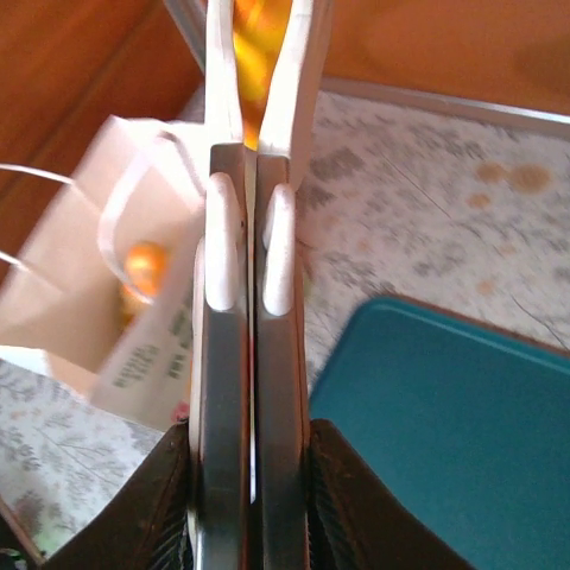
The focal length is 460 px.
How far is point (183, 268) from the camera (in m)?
0.311
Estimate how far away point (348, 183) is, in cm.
58.3
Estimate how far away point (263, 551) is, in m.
0.074
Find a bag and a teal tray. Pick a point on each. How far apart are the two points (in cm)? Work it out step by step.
Bag: at (54, 317), depth ≈ 37.1 cm
Teal tray: at (487, 430), depth ≈ 40.6 cm
Gap in the image plane ≈ 38.2 cm
Depth gap = 40.6 − 37.1 = 3.5 cm
Distance = √(gap in the image plane² + depth gap²) = √(38.2² + 3.5²) = 38.4 cm
